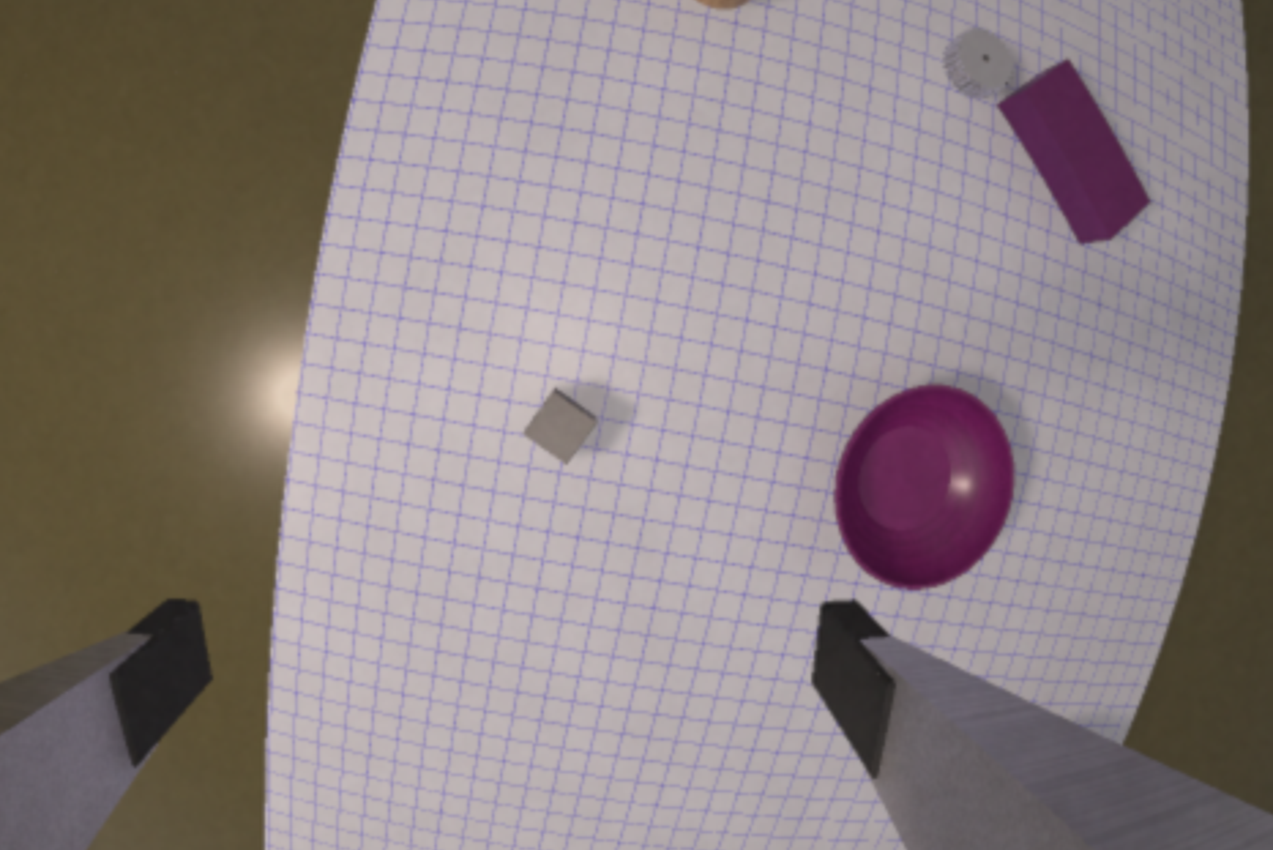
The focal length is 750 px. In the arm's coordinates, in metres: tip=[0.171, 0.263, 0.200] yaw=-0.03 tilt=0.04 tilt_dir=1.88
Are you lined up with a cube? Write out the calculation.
Cube: at (561, 425)
Spot straight below the gripper: (547, 431)
Gap right in the picture: about 0.008 m
Gap up in the picture: about 0.003 m
Picture right, in the arm's axes = (cos(yaw), sin(yaw)) = (cos(-0.03), sin(-0.03)) = (1.000, -0.030)
Picture up, in the arm's axes = (-sin(yaw), cos(yaw)) = (0.030, 1.000)
Move = gap right * picture right + gap up * picture up = 0.008 * (1.000, -0.030) + 0.003 * (0.030, 1.000) = (0.008, 0.003) m
Target = tip + move = (0.171, 0.263) + (0.008, 0.003) = (0.179, 0.266) m
Distance to move = sqrt(0.008^2 + 0.003^2) = 0.009 m
Lined up (within 0.02 m)? 0.009 < 0.02, so yes
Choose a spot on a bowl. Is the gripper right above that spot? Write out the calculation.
Bowl: at (924, 487)
Spot straight below the gripper: (547, 431)
Gap right in the picture: about 0.239 m
Gap up in the picture: about -0.042 m
Picture right, in the arm's axes = (cos(yaw), sin(yaw)) = (cos(-0.03), sin(-0.03)) = (1.000, -0.030)
Picture up, in the arm's axes = (-sin(yaw), cos(yaw)) = (0.030, 1.000)
Move = gap right * picture right + gap up * picture up = 0.239 * (1.000, -0.030) + (-0.042) * (0.030, 1.000) = (0.238, -0.049) m
Target = tip + move = (0.171, 0.263) + (0.238, -0.049) = (0.409, 0.214) m
Distance to move = sqrt(0.238^2 + (-0.049)^2) = 0.243 m
Lined up (within 0.02 m)? 0.243 >= 0.02, so no
